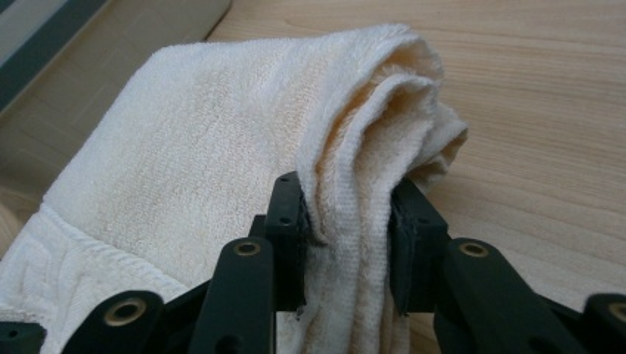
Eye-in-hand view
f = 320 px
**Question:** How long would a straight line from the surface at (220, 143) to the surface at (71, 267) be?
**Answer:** 3 inches

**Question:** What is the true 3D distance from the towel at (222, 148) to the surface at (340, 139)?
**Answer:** 2 inches

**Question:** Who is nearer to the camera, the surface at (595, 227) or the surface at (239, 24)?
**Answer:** the surface at (595, 227)

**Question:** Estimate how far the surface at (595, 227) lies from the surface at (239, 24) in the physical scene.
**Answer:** 11 inches

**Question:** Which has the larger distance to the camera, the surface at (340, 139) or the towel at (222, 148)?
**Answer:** the towel at (222, 148)

